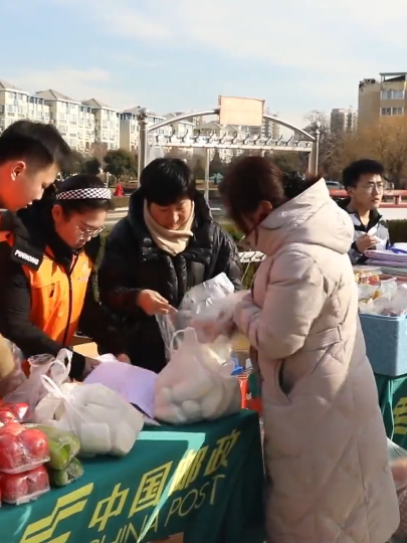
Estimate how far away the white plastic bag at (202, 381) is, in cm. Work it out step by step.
Endpoints: (191, 327), (191, 423)
Physical span ≈ 29.6 cm
Apparent span = 423 − 327 = 96 px
Focal length ≈ 700 px
Depth = focal length × physical span / apparent span = 700 × 29.6 / 96 = 215.8 cm
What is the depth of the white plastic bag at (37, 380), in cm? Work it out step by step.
Endpoints: (66, 348), (13, 402)
Physical span ≈ 21.8 cm
Apparent span = √((66 − 13)² + (402 − 348)²) = 76 px
Depth = focal length × physical span / apparent span = 700 × 21.8 / 76 = 200.8 cm
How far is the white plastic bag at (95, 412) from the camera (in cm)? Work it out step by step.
Endpoints: (42, 381), (141, 429)
Physical span ≈ 29.0 cm
Apparent span = √((141 − 42)² + (429 − 381)²) = 110 px
Depth = focal length × physical span / apparent span = 700 × 29.0 / 110 = 184.5 cm
